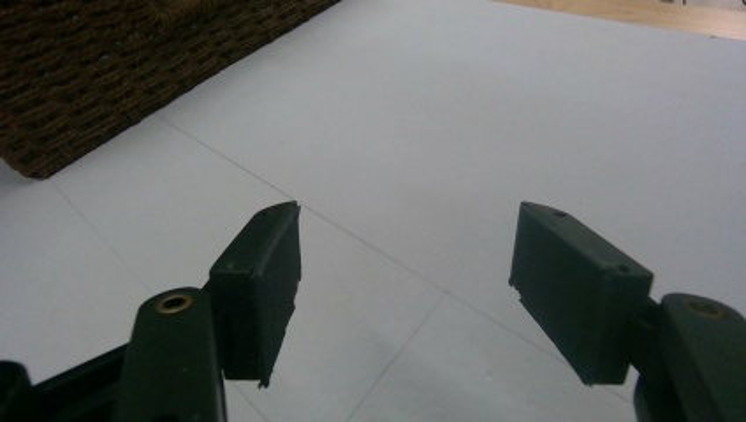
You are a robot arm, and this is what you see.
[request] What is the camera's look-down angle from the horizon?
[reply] 49 degrees
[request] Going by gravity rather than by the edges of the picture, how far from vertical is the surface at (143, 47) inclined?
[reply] 3 degrees
